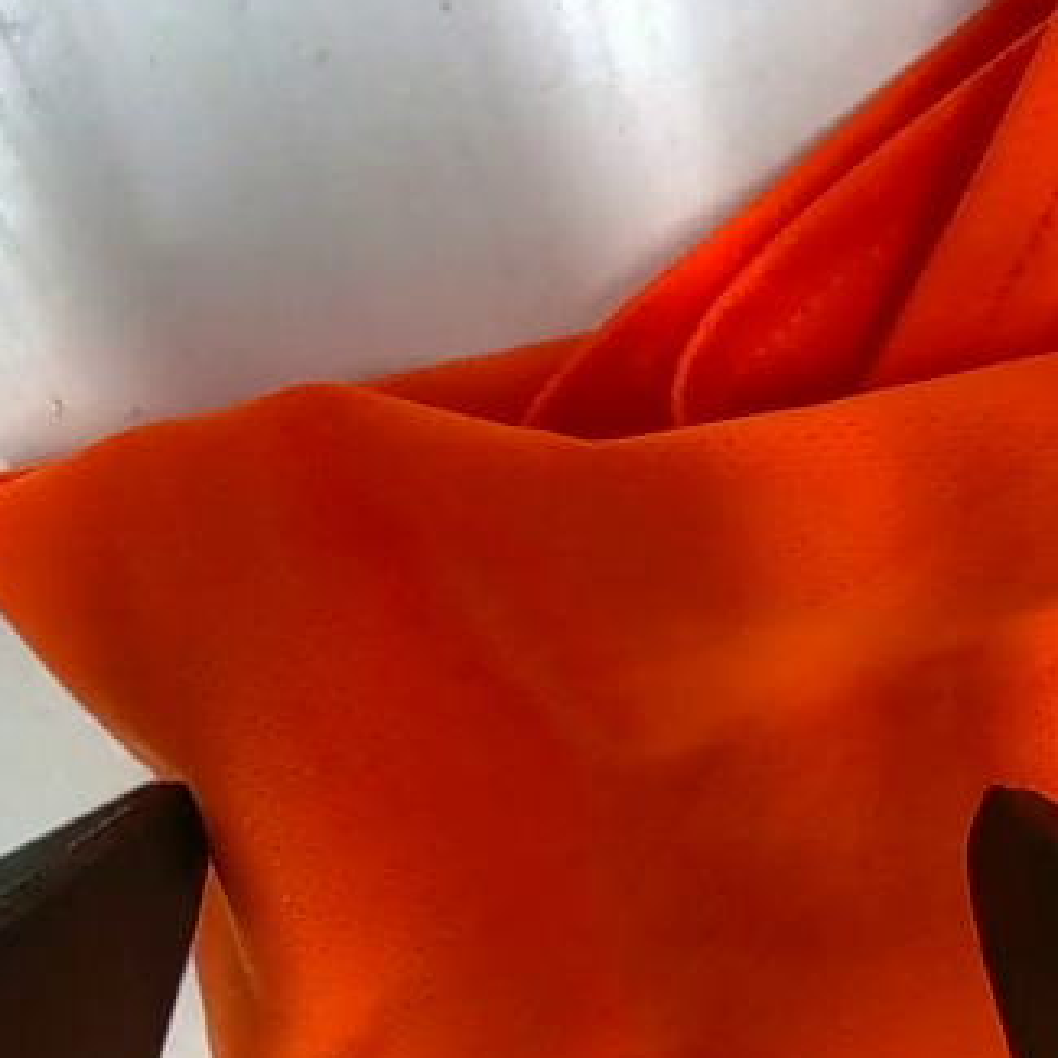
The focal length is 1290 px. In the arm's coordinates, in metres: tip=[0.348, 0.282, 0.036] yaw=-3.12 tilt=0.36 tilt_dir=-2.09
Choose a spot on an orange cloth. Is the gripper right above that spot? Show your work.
Orange cloth: pixel (854, 734)
Going straight down, the gripper lands at: (577, 796)
Offset right in the image ≈ 0.034 m
Offset up in the image ≈ 0.004 m
Image right, in the arm's axes = (cos(yaw), sin(yaw)) = (cos(-3.12), sin(-3.12)) = (-1.000, -0.022)
Image up, in the arm's axes = (-sin(yaw), cos(yaw)) = (0.022, -1.000)
Move = offset right × image right + offset up × image up = 0.034 × (-1.000, -0.022) + 0.004 × (0.022, -1.000) = (-0.034, -0.005) m
Target = tip + move = (0.348, 0.282) + (-0.034, -0.005) = (0.314, 0.277) m
Distance to move = √((-0.034)² + (-0.005)²) = 0.034 m
Lined up (within 0.02 m)? 0.034 ≥ 0.02, so no
